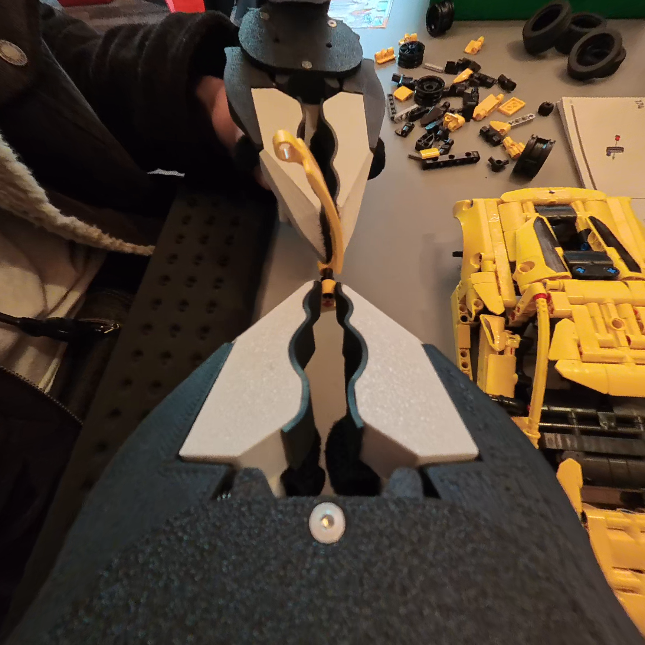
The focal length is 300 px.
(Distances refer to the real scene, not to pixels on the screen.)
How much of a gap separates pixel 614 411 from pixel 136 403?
0.289m

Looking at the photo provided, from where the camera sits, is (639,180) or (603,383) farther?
(639,180)

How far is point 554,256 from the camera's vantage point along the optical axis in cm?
17.1

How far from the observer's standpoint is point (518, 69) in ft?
1.092

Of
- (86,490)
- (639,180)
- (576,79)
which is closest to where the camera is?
(86,490)

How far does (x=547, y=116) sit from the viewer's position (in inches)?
11.81

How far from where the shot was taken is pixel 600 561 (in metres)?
0.136

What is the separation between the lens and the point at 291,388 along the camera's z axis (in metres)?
0.081

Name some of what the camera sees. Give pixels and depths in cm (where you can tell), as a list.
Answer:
- booklet (624, 141): 26.9 cm
- short yellow connector (327, 286)

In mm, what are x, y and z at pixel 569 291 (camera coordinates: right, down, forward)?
(134, -17, 157)

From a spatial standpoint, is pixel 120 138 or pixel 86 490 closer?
pixel 86 490

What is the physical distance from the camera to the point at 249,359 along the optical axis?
3.55 inches

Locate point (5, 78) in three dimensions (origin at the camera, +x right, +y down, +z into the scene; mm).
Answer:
(-206, -159, 198)

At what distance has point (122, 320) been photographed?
0.293m

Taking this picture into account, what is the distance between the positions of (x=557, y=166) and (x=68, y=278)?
1.541 feet

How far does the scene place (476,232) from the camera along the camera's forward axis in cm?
20.4

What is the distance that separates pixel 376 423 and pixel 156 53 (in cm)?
31.9

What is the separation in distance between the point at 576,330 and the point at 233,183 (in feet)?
0.956
